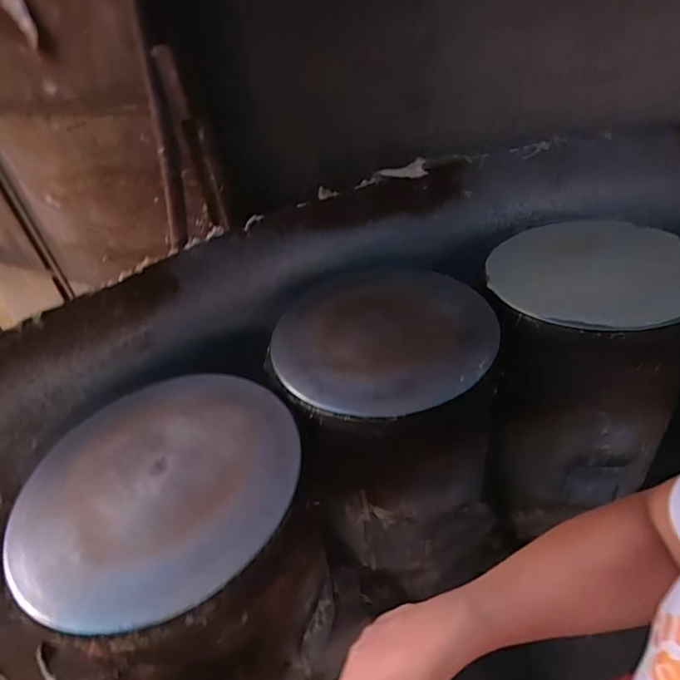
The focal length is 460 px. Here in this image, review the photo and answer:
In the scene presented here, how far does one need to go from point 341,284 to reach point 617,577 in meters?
0.66

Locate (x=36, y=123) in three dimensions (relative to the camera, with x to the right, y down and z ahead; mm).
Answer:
(-720, -514, 1101)

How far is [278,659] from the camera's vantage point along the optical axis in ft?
2.26

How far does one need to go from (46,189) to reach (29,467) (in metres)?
0.80

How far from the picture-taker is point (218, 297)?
93.5 cm

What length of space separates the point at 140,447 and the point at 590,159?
103.6 cm

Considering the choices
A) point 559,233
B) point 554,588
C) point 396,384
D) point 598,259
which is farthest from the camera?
point 559,233

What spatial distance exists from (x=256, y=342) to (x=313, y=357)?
0.911 feet

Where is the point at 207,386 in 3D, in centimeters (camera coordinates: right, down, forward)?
(-21.3, 7.5, 74.3)

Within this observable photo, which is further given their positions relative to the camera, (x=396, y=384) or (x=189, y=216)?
(x=189, y=216)

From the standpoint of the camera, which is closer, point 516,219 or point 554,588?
point 554,588

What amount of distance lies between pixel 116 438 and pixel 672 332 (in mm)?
859

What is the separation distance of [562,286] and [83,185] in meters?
1.15

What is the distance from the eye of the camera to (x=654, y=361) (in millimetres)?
753

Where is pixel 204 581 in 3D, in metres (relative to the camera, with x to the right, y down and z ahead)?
(-0.146, 0.259, 0.498)

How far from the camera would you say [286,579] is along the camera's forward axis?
1.989 feet

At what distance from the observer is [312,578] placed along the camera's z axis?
0.68 meters

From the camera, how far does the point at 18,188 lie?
1.32 meters

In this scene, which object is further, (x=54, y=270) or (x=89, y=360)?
(x=54, y=270)

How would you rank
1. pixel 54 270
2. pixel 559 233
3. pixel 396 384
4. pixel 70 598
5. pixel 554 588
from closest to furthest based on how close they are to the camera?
pixel 554 588 < pixel 70 598 < pixel 396 384 < pixel 559 233 < pixel 54 270

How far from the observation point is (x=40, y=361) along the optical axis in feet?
2.57

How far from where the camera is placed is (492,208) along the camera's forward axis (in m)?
1.06

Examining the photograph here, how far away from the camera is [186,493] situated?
585mm
